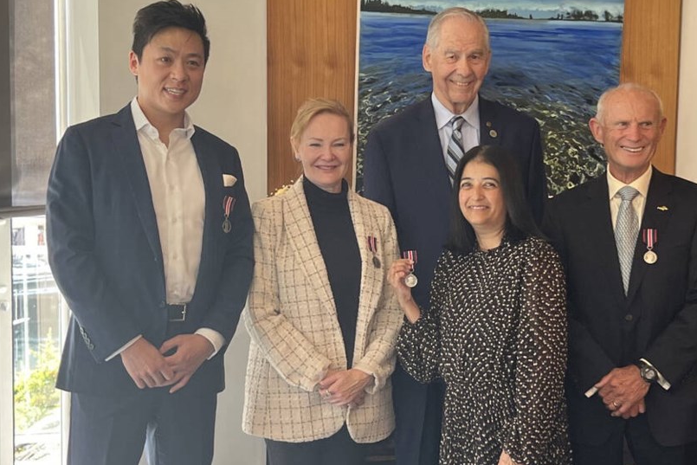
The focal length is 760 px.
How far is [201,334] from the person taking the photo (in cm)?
208

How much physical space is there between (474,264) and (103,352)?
102cm

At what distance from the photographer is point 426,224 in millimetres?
2378

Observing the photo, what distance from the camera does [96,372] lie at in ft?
6.59

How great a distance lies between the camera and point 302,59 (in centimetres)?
334

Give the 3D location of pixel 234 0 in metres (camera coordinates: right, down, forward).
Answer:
(-0.46, -0.94, 3.10)

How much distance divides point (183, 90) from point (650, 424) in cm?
162

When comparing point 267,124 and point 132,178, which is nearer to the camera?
point 132,178

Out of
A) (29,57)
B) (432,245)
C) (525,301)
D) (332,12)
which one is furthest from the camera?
(332,12)

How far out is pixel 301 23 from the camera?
3.32 m

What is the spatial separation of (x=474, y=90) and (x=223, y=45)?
1185 millimetres

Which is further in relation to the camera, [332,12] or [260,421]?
[332,12]

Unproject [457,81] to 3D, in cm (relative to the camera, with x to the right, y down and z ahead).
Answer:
(34, -47, 237)

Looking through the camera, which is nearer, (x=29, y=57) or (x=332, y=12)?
(x=29, y=57)

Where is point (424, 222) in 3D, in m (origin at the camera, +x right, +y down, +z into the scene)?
(0.24, -0.03, 2.38)

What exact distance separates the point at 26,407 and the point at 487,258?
76.3 inches

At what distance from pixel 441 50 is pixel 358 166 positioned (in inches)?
43.2

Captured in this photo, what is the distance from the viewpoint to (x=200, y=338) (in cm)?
207

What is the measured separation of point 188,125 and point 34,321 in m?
1.26

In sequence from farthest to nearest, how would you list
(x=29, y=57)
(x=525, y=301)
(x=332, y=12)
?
(x=332, y=12), (x=29, y=57), (x=525, y=301)

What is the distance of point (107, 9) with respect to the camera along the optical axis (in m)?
2.95

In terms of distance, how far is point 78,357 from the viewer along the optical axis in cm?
203

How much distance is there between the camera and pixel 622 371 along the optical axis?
215cm
